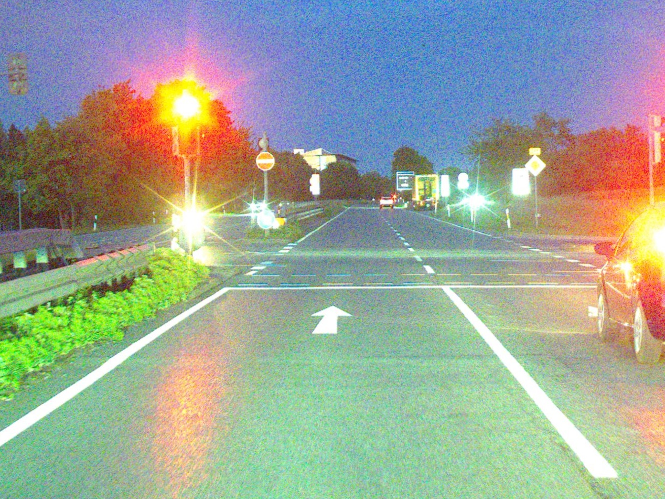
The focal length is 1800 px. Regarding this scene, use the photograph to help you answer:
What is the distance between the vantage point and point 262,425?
11921mm

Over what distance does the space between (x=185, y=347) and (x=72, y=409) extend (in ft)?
16.2

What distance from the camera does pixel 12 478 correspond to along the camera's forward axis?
9.76 metres

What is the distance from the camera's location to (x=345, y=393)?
13.8m

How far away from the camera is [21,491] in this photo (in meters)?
9.32

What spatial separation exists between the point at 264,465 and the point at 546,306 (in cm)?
1435

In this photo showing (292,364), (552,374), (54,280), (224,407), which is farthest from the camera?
(54,280)

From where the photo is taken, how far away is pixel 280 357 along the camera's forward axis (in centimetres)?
1670

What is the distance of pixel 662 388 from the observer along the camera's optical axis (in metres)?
14.2

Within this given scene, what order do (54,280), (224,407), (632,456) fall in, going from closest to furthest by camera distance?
(632,456)
(224,407)
(54,280)

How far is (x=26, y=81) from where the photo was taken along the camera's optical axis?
2387 inches

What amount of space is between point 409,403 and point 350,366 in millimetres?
2831

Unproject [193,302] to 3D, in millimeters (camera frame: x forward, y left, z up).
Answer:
(24898, 1918, -728)

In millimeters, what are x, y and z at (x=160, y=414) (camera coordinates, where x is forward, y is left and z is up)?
(12659, 1208, -1146)

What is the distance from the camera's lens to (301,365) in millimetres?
16041

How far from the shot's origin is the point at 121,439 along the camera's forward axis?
444 inches

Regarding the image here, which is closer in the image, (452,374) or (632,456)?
(632,456)

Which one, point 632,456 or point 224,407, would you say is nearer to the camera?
point 632,456

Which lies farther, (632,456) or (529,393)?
(529,393)

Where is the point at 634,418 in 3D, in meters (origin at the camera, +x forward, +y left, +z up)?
(12.20, -2.06, -1.14)

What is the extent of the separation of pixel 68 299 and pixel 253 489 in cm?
980

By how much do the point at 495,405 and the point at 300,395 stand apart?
61.8 inches

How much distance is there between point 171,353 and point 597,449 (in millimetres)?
7106
